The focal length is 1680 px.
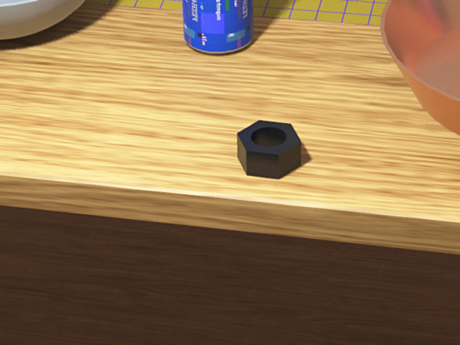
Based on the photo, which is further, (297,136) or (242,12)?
(242,12)

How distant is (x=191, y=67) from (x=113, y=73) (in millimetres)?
58

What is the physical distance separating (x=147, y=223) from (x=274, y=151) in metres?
1.094

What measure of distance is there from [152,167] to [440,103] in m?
0.200

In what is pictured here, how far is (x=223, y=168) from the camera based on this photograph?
113.6 centimetres

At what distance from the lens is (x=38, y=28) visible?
1258 mm

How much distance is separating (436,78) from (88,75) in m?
0.255

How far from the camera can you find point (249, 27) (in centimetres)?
125.5

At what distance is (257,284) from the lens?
6.850ft

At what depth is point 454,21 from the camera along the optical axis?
4.179ft

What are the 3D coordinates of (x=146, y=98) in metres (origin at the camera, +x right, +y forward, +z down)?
(-0.060, 1.210, -0.053)

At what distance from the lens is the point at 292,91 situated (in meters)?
1.213

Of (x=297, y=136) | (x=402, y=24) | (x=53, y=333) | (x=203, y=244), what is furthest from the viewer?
(x=203, y=244)

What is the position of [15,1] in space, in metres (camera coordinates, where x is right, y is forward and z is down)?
(-0.169, 1.324, -0.135)

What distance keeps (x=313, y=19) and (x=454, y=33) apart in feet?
0.362

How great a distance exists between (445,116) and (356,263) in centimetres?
97.9

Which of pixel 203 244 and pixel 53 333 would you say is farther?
pixel 203 244

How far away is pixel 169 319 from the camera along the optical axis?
80.16 inches

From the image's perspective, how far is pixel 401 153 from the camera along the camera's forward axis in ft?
3.758

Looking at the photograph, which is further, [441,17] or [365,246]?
[365,246]

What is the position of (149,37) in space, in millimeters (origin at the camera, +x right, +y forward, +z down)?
(-62, 1281, -103)

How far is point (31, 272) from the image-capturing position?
6.946ft

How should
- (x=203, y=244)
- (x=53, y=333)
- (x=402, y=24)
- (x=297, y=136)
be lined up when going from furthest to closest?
(x=203, y=244) → (x=53, y=333) → (x=402, y=24) → (x=297, y=136)
